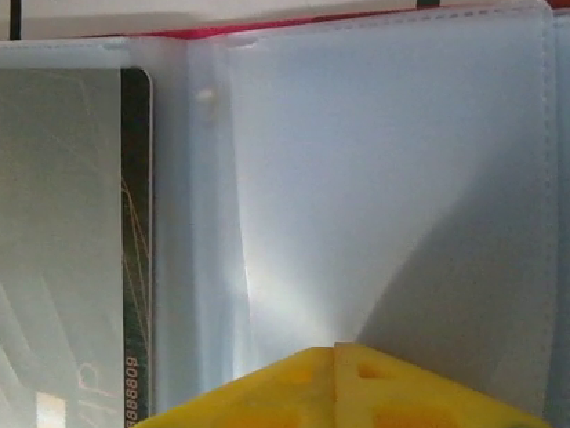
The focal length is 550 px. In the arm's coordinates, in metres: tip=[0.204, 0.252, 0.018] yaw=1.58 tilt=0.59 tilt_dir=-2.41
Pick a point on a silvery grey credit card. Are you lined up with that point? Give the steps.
Silvery grey credit card: at (32, 253)
Spot straight below the gripper: (351, 359)
Gap right in the picture ≈ -0.069 m
Gap up in the picture ≈ 0.019 m
Picture right, in the arm's axes = (cos(yaw), sin(yaw)) = (cos(1.58), sin(1.58)) = (-0.009, 1.000)
Picture up, in the arm's axes = (-sin(yaw), cos(yaw)) = (-1.000, -0.009)
Move = gap right * picture right + gap up * picture up = -0.069 * (-0.009, 1.000) + 0.019 * (-1.000, -0.009) = (-0.018, -0.069) m
Goal = tip + move = (0.204, 0.252) + (-0.018, -0.069) = (0.186, 0.183) m
Length of the move = sqrt((-0.018)^2 + (-0.069)^2) = 0.071 m
Lined up (within 0.02 m)? 0.071 >= 0.02, so no
